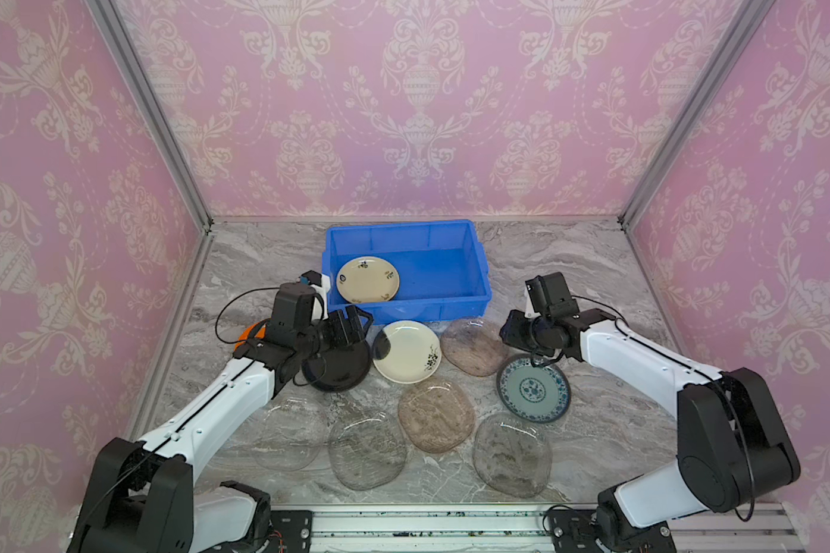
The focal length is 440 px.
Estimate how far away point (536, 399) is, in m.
0.906
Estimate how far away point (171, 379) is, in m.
0.946
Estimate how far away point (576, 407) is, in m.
0.897
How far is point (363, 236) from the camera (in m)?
1.108
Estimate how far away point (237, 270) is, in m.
1.132
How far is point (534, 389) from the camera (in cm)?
91.8
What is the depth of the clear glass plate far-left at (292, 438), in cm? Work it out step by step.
Opposite edges: (263, 427), (320, 448)
Actual size ≈ 12.3 cm
Size in pixels = √((320 − 263)² + (448 − 427)²) = 61 px
Distance = focal length × actual size ÷ size in pixels = 440 × 12.3 ÷ 61 = 88.7 cm
